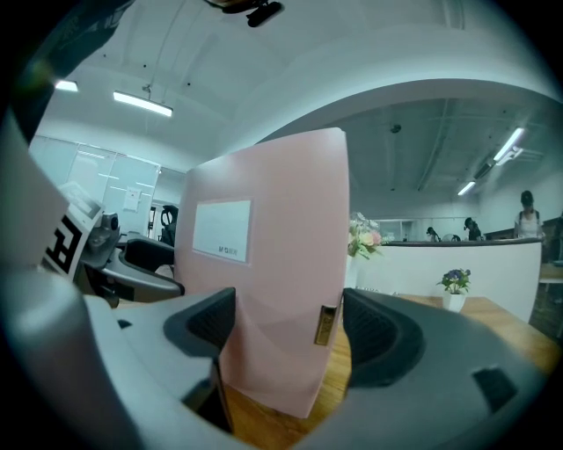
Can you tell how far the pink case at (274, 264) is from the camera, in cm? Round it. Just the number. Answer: 9
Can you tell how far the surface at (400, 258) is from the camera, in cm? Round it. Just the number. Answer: 48
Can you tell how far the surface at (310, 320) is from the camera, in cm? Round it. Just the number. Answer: 7
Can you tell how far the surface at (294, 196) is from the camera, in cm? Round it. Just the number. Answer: 9
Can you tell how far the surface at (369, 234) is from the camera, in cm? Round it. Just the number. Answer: 36
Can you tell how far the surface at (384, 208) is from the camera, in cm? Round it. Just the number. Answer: 451
